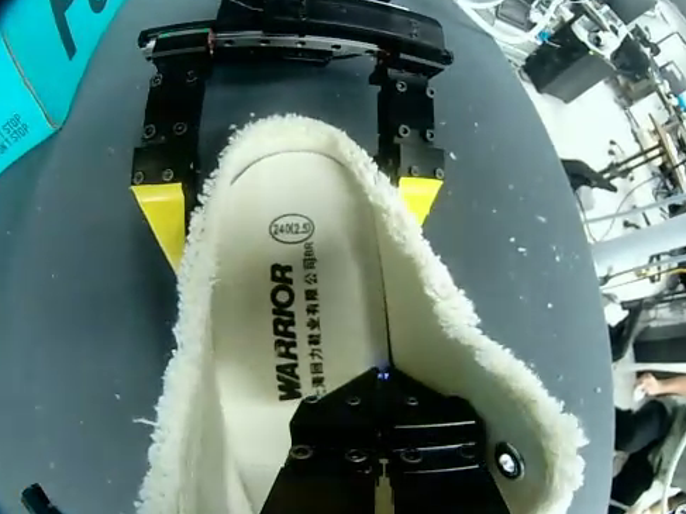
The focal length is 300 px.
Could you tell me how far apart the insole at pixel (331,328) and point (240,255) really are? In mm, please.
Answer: approx. 42 mm
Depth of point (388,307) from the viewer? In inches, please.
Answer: approx. 3.9 in
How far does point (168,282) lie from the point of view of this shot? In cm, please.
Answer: approx. 12.2 cm
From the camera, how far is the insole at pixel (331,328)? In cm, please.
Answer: approx. 10.4 cm
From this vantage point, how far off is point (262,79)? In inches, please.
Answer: approx. 6.2 in
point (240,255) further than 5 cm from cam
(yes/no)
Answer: yes
